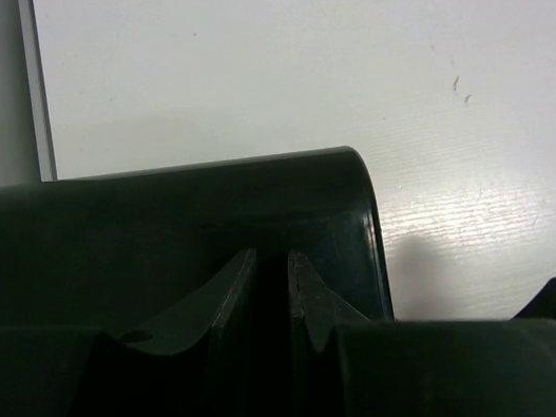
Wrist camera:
Operator: What's the z-distance of the surface at x=299, y=116 from the camera? A rough figure will do.
Robot: 34cm from the camera.
Operator: What depth does the camera see the surface at x=45, y=134 at? A rough figure will do.
Robot: Depth: 34cm.
Operator: Please tell me the depth of the surface at x=209, y=6 as seen from the camera. A rough figure will do.
Robot: It's roughly 35cm from the lens.
Operator: Guess how far the surface at x=477, y=281 is from the lens. A rough figure will do.
Robot: Somewhere near 33cm.
Operator: How much distance separates the camera from the surface at x=91, y=250? A rough figure will do.
Robot: Roughly 15cm from the viewpoint.
Operator: Quick one: depth of the surface at x=502, y=78? A rough figure will do.
Robot: I'd say 35cm.
Operator: Give an estimate of the distance between the surface at x=475, y=4 and the surface at x=209, y=6. A rough figure will do.
Robot: That's roughly 23cm.
